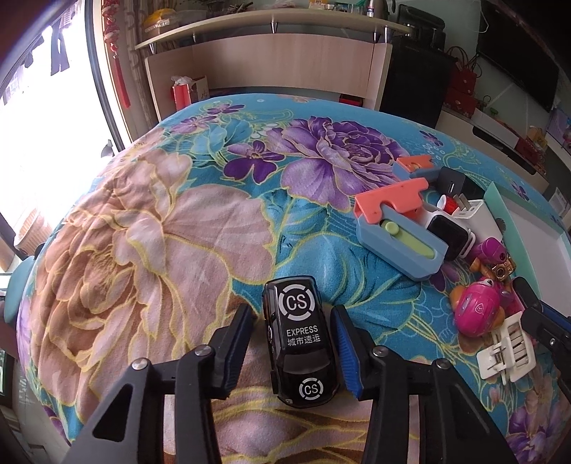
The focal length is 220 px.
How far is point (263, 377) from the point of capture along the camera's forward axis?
0.347ft

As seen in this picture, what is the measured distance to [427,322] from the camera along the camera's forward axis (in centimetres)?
12.0

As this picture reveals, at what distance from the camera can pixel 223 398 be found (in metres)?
0.064

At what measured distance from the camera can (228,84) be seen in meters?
1.162

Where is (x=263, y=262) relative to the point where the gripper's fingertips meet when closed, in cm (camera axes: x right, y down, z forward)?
(-1.7, -2.8, 1.4)

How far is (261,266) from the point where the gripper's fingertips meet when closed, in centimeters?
3.3

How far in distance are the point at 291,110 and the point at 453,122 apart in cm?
125.2

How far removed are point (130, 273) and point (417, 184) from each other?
0.239m

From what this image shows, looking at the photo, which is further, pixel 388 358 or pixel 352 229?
pixel 352 229

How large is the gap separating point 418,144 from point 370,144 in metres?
0.099

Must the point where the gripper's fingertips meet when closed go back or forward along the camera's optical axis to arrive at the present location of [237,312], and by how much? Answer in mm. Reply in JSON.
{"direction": "back", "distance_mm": 21}

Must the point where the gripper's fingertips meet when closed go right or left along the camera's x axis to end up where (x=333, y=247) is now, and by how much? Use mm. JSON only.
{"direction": "right", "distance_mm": 31}

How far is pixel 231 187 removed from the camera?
0.187 m

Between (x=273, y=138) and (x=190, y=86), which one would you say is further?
(x=190, y=86)

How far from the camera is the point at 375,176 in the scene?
8.33 inches

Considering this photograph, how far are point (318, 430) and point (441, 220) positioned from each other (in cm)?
16.5

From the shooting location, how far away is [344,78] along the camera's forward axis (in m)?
1.008

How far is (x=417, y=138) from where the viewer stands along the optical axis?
11.08 inches

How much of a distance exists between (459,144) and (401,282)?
382 mm

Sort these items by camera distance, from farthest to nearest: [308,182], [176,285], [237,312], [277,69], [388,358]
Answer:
[277,69], [308,182], [176,285], [237,312], [388,358]

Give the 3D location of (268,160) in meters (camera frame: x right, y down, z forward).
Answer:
(-0.022, -0.095, 0.215)

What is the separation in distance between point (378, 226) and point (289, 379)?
116mm

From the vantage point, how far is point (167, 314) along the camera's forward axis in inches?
4.81

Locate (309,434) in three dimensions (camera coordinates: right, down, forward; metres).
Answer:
(0.011, 0.097, 0.086)

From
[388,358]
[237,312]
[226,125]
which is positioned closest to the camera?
[388,358]

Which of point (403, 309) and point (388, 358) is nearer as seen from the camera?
point (388, 358)

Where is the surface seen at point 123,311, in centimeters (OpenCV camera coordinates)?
(-11.8, 4.2, 11.9)
